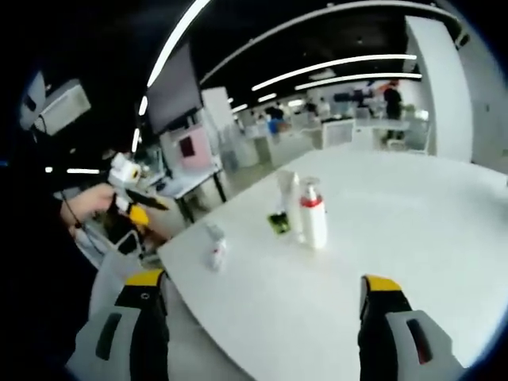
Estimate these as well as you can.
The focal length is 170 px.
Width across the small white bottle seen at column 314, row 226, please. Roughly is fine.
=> Roughly 5 centimeters.
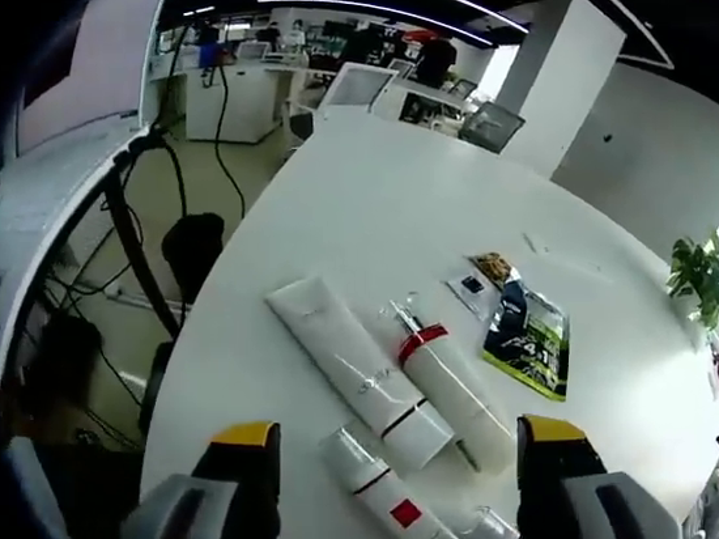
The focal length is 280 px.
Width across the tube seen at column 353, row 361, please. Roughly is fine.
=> Roughly 5 centimeters.
